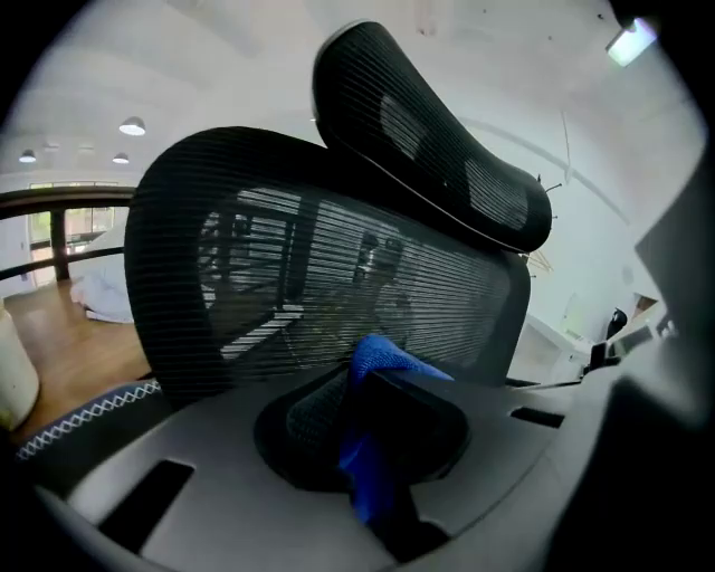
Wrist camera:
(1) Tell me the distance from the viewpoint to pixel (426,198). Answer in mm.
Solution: The depth of pixel (426,198) is 130mm.
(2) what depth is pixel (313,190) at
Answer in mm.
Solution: Looking through the camera, pixel (313,190) is about 99mm away.
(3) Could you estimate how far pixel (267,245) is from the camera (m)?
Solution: Relative to the camera, pixel (267,245) sits at a depth of 0.092m.
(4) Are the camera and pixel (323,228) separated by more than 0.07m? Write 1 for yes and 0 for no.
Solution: 1
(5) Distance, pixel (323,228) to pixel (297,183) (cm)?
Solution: Measured in 3D, the distance from pixel (323,228) to pixel (297,183) is 3.3cm.
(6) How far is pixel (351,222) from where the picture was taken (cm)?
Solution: The z-distance from the camera to pixel (351,222) is 11.4cm.
